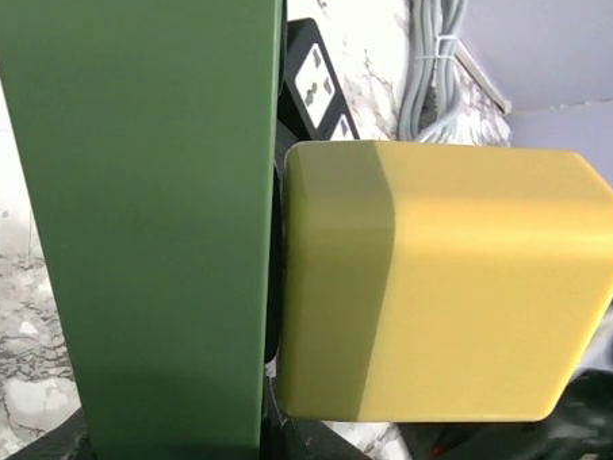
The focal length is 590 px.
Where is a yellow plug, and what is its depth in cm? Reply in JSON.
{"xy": [464, 245], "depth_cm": 7.2}
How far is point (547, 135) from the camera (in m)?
0.826
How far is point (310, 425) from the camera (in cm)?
10.8
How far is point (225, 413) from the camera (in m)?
0.087
